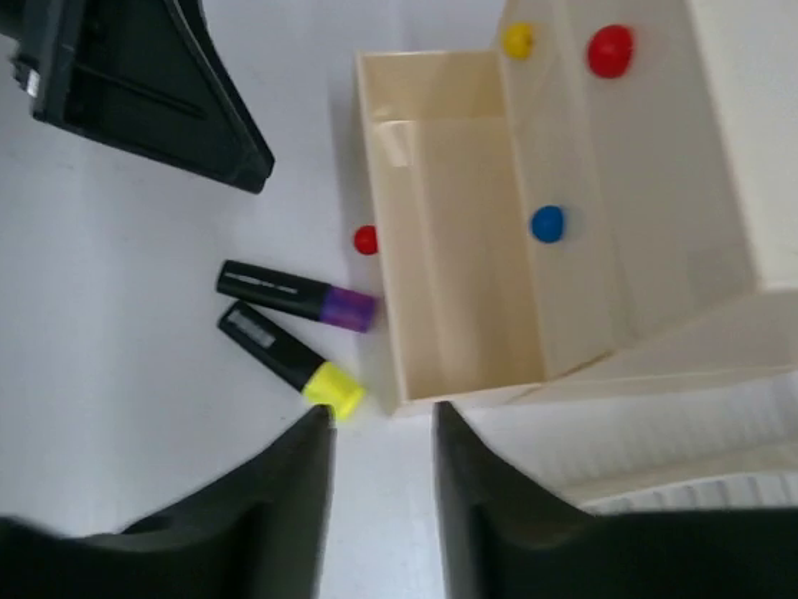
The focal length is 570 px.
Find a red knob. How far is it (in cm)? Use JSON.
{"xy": [612, 43], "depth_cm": 21.2}
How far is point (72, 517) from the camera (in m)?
0.34
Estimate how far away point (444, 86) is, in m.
0.40
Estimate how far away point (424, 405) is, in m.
0.34
